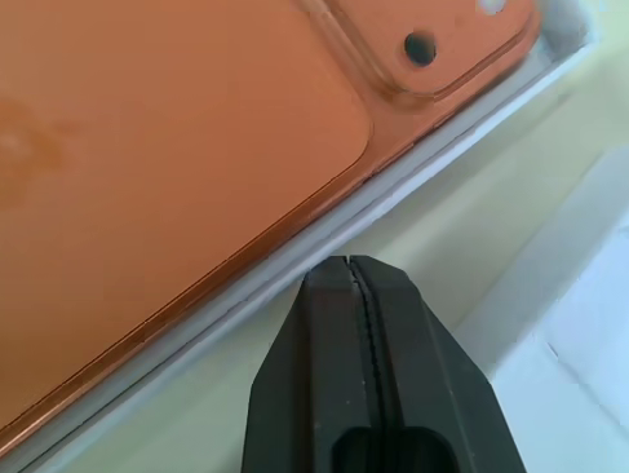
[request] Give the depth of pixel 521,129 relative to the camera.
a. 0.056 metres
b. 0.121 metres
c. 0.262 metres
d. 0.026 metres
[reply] b
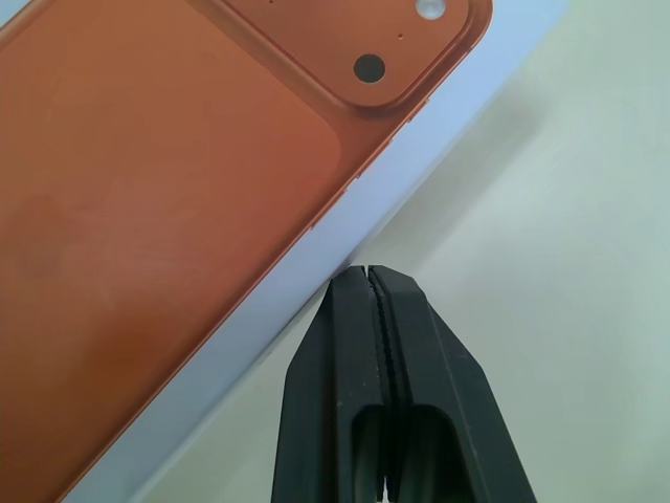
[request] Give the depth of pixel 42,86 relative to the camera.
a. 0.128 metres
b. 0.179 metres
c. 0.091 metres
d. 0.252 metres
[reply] c
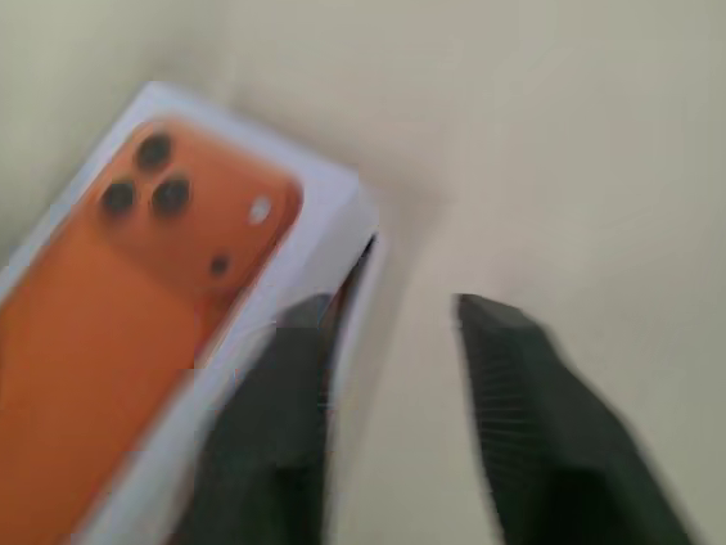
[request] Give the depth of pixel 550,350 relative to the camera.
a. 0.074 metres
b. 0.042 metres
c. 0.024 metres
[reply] a
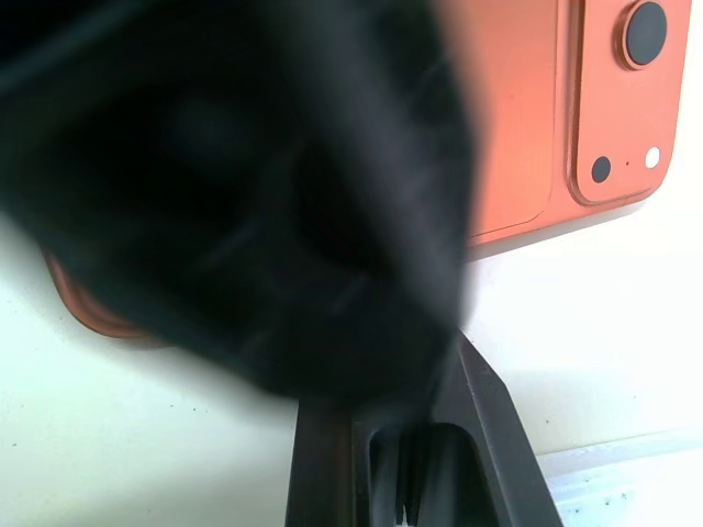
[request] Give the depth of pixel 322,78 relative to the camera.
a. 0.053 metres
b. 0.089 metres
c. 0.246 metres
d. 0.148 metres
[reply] b
